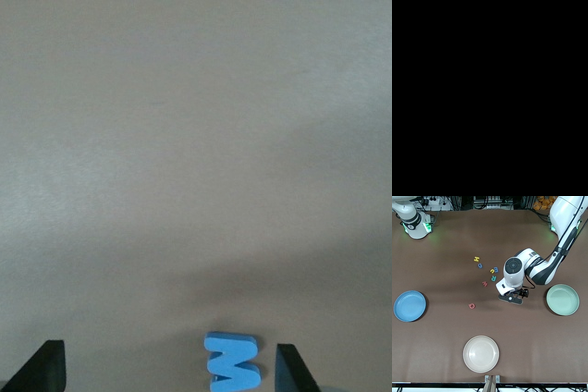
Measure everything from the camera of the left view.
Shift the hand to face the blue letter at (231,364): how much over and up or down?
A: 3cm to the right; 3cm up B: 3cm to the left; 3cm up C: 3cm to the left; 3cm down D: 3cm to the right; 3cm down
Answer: D
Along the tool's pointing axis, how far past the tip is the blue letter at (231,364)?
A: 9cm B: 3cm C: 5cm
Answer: C
